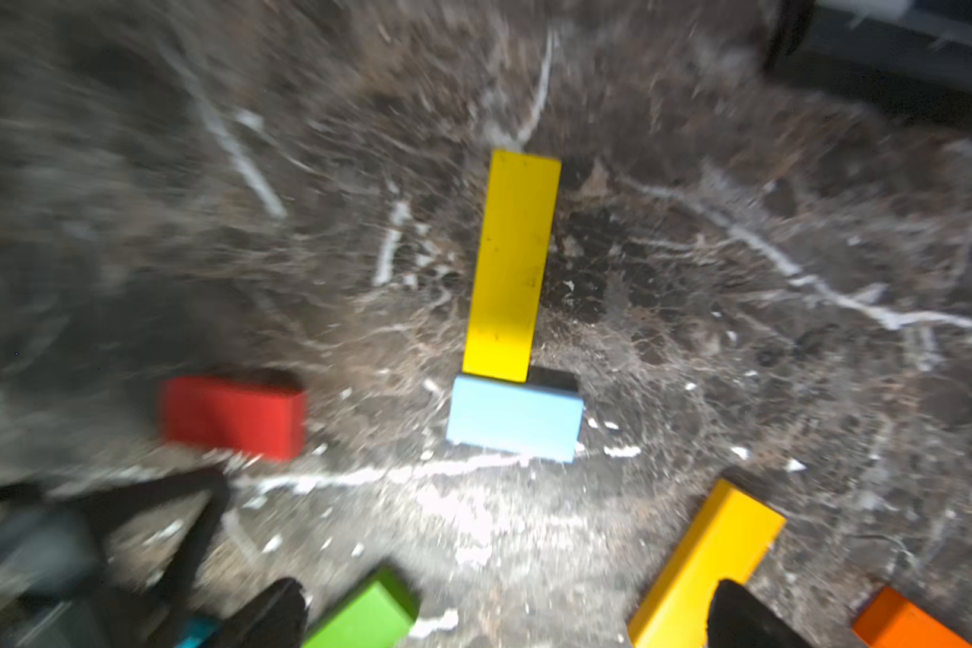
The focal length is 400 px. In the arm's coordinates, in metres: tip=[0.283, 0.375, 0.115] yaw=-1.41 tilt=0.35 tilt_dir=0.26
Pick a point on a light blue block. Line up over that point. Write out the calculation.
Light blue block: at (522, 419)
Spot straight below the gripper: (512, 457)
Error right in the image ≈ 0.005 m
Error up in the image ≈ 0.016 m
Image right, in the arm's axes = (cos(yaw), sin(yaw)) = (cos(-1.41), sin(-1.41)) = (0.160, -0.987)
Image up, in the arm's axes = (-sin(yaw), cos(yaw)) = (0.987, 0.160)
Move = error right × image right + error up × image up = 0.005 × (0.160, -0.987) + 0.016 × (0.987, 0.160) = (0.017, -0.002) m
Goal = tip + move = (0.283, 0.375) + (0.017, -0.002) = (0.300, 0.373) m
Length of the move = √(0.017² + (-0.002)²) = 0.017 m
Already lined up (within 0.02 m)? 0.017 < 0.02, so yes
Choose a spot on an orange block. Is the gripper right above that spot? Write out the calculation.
Orange block: at (909, 639)
Spot straight below the gripper: (512, 457)
Error right in the image ≈ 0.199 m
Error up in the image ≈ -0.088 m
Image right, in the arm's axes = (cos(yaw), sin(yaw)) = (cos(-1.41), sin(-1.41)) = (0.160, -0.987)
Image up, in the arm's axes = (-sin(yaw), cos(yaw)) = (0.987, 0.160)
Move = error right × image right + error up × image up = 0.199 × (0.160, -0.987) + (-0.088) × (0.987, 0.160) = (-0.055, -0.210) m
Goal = tip + move = (0.283, 0.375) + (-0.055, -0.210) = (0.228, 0.165) m
Length of the move = √((-0.055)² + (-0.210)²) = 0.217 m
Lined up (within 0.02 m)? 0.217 ≥ 0.02, so no
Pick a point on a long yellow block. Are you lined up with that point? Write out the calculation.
Long yellow block: at (522, 176)
Spot straight below the gripper: (512, 457)
Error right in the image ≈ 0.002 m
Error up in the image ≈ 0.115 m
Image right, in the arm's axes = (cos(yaw), sin(yaw)) = (cos(-1.41), sin(-1.41)) = (0.160, -0.987)
Image up, in the arm's axes = (-sin(yaw), cos(yaw)) = (0.987, 0.160)
Move = error right × image right + error up × image up = 0.002 × (0.160, -0.987) + 0.115 × (0.987, 0.160) = (0.114, 0.016) m
Goal = tip + move = (0.283, 0.375) + (0.114, 0.016) = (0.397, 0.391) m
Length of the move = √(0.114² + 0.016²) = 0.115 m
Lined up (within 0.02 m)? 0.115 ≥ 0.02, so no
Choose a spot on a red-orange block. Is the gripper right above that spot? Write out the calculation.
Red-orange block: at (217, 411)
Spot straight below the gripper: (512, 457)
Error right in the image ≈ -0.139 m
Error up in the image ≈ 0.017 m
Image right, in the arm's axes = (cos(yaw), sin(yaw)) = (cos(-1.41), sin(-1.41)) = (0.160, -0.987)
Image up, in the arm's axes = (-sin(yaw), cos(yaw)) = (0.987, 0.160)
Move = error right × image right + error up × image up = -0.139 × (0.160, -0.987) + 0.017 × (0.987, 0.160) = (-0.005, 0.140) m
Goal = tip + move = (0.283, 0.375) + (-0.005, 0.140) = (0.278, 0.515) m
Length of the move = √((-0.005)² + 0.140²) = 0.140 m
Lined up (within 0.02 m)? 0.140 ≥ 0.02, so no
